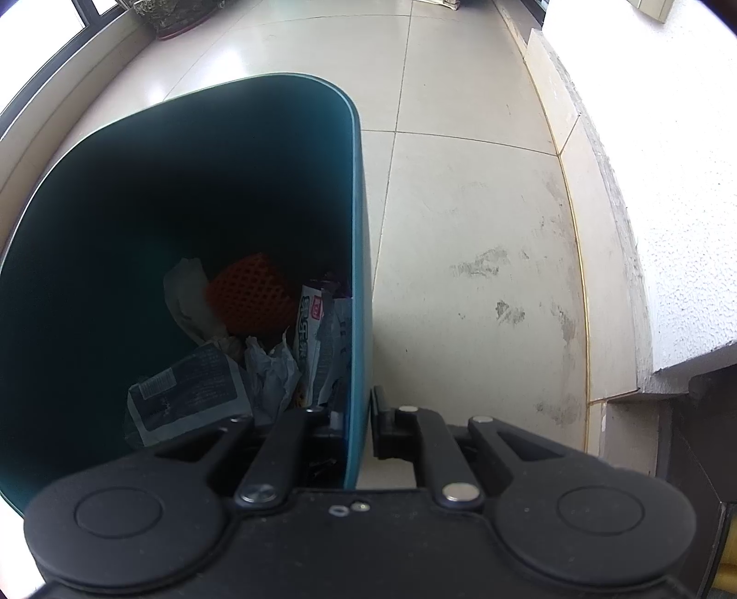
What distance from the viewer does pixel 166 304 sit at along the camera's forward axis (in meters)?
0.269

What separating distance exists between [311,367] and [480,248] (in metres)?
0.264

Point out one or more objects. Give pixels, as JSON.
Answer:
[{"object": "teal trash bin", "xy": [358, 231]}, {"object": "orange foam net", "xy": [252, 295]}]

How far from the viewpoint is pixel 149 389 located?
8.77 inches

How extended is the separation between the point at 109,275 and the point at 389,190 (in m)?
0.362

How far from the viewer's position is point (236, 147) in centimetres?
16.4

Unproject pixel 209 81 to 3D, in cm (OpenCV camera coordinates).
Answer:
(-36.9, -56.1, 61.4)

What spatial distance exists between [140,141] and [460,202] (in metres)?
0.391

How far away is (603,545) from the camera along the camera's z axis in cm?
3.6

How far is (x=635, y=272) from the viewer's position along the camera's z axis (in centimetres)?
27.6

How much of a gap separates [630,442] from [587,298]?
18.6cm

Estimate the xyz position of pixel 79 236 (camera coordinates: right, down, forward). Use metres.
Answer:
(-0.190, -0.054, 0.165)

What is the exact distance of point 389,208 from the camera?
438 mm

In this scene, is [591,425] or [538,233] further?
[538,233]

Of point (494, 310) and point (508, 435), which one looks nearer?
point (508, 435)

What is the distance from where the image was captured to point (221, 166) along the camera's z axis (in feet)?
0.585

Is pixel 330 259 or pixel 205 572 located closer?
pixel 205 572

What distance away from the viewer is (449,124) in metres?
0.490
